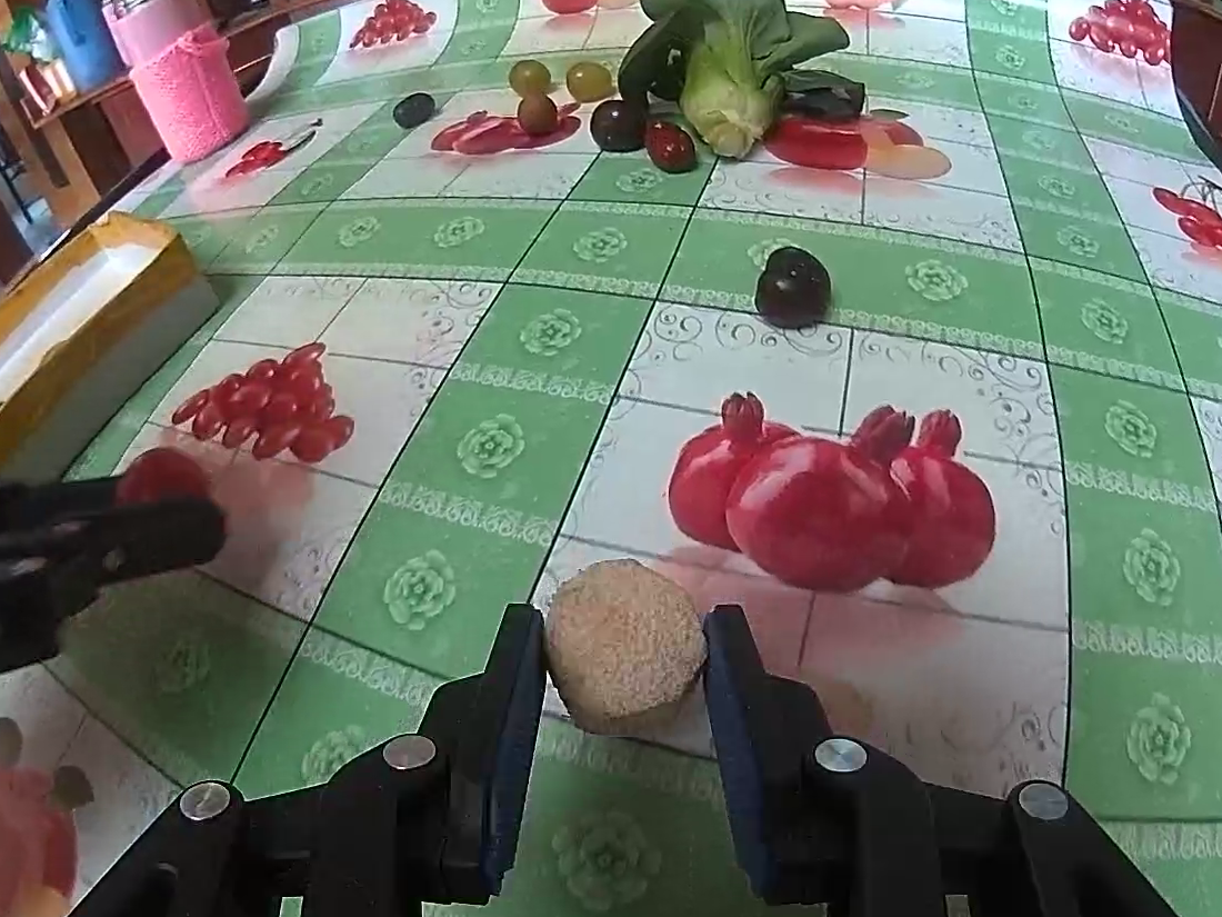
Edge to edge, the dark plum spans 2.4 centimeters.
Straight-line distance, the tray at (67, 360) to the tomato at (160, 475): 12.3 centimeters.
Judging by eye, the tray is 21.2 centimeters from the camera.
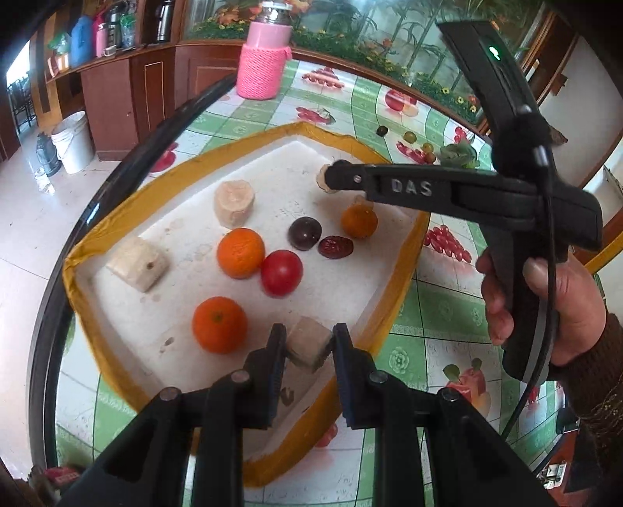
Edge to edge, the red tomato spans 2.9 centimeters.
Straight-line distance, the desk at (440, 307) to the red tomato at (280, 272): 16.6 centimeters.
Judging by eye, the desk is 21.3 centimeters from the camera.
